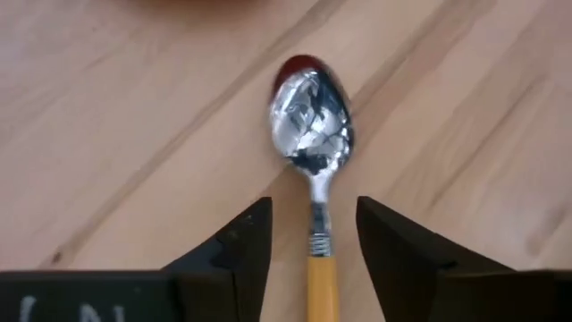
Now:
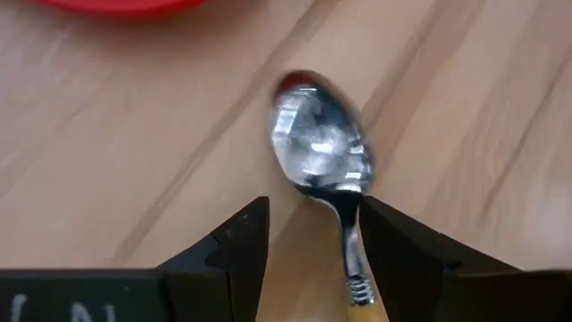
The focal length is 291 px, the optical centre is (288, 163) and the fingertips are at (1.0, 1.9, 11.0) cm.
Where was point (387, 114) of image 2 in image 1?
[372, 106]
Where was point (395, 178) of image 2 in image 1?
[368, 161]
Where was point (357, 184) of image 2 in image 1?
[335, 161]
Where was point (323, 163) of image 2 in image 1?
[311, 139]
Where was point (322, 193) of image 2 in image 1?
[305, 164]
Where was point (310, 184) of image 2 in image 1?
[296, 155]
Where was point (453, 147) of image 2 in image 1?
[422, 143]
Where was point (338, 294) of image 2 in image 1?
[302, 246]
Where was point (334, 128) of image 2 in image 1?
[326, 110]
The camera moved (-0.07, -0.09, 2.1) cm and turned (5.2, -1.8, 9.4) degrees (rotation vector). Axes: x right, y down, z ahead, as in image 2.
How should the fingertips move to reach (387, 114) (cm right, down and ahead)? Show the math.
Match in image 1: (372, 106)
Lens distortion: small
With the camera's turn undone = (372, 106) rotated by (-5.2, 1.8, -9.4) degrees = (372, 119)
Shift in x = 372 - 387 = -15 px
Pixels from centre = 372 - 288 = 84 px
Depth = (focal length × move right - pixels from centre × move ahead) / shift = (291 × (-0.07) - 84 × 2.1) / (-15) = (-20.37 - 176.4) / (-15) = -196.77 / (-15) = 13.1 cm
Right of the camera = (x - centre x) × depth / focal length = (387 - 288) × 13.1 / 291 = 4.5 cm
Down from the camera = (y - centre y) × depth / focal length = (114 - 163) × 13.1 / 291 = -2.2 cm
Offset = (right, down, depth) - fingertips = (4.5, -2.2, 13.1) - (1.0, 1.9, 11.0) = (3.5, -4.1, 2.1) cm
Would closing now pinch that exact spot? no
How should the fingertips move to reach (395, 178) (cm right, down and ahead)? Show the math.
Match in image 1: (368, 161)
Lens distortion: small
With the camera's turn undone = (368, 161) rotated by (-5.2, 1.8, -9.4) degrees = (379, 173)
Shift in x = 379 - 395 = -16 px
Pixels from centre = 379 - 288 = 91 px
Depth = (focal length × move right - pixels from centre × move ahead) / shift = (291 × (-0.07) - 91 × 2.1) / (-16) = (-20.37 - 191.1) / (-16) = -211.47 / (-16) = 13.2 cm
Right of the camera = (x - centre x) × depth / focal length = (395 - 288) × 13.2 / 291 = 4.9 cm
Down from the camera = (y - centre y) × depth / focal length = (178 - 163) × 13.2 / 291 = 0.7 cm
Offset = (right, down, depth) - fingertips = (4.9, 0.7, 13.2) - (1.0, 1.9, 11.0) = (3.9, -1.2, 2.2) cm
Would closing now pinch that exact spot? no
